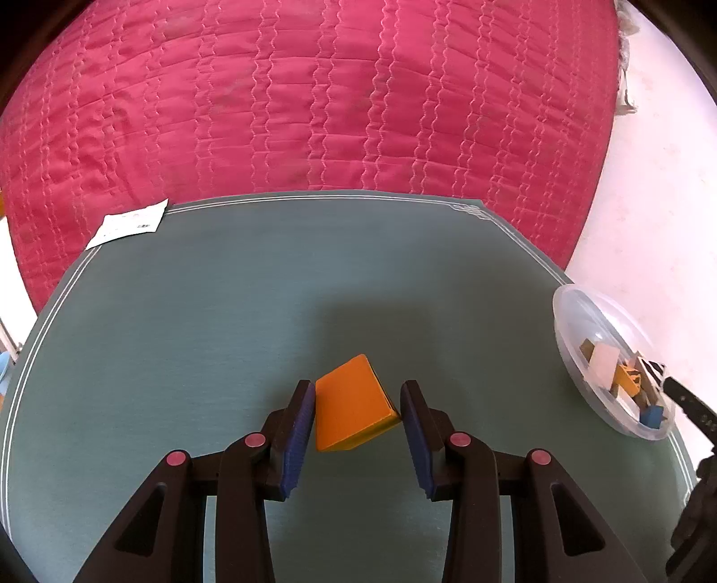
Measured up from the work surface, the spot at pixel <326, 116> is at 140 mm.
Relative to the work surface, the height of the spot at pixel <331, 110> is 151 mm.
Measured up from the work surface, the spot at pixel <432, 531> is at 0 mm.
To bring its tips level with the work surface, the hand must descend 47 mm.
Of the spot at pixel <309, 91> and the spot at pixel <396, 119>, the spot at pixel <309, 91> is higher.
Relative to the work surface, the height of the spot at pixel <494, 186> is 50 mm.
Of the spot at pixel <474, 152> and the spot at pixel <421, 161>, the spot at pixel <421, 161> is lower.
